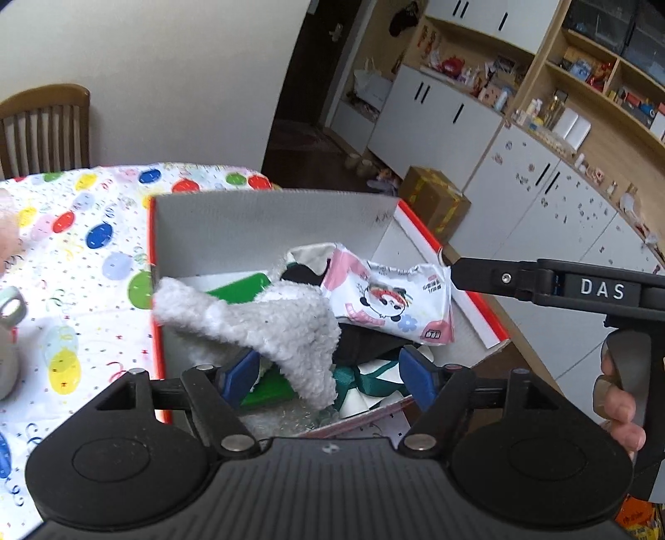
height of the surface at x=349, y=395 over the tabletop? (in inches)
1.3 inches
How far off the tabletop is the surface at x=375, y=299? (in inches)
2.9 inches
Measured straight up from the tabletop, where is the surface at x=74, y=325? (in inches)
0.0 inches
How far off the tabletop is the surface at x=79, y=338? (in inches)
0.0 inches
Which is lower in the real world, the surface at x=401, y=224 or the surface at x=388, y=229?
the surface at x=388, y=229
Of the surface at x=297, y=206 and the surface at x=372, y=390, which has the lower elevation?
the surface at x=372, y=390
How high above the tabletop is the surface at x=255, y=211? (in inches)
3.1 inches
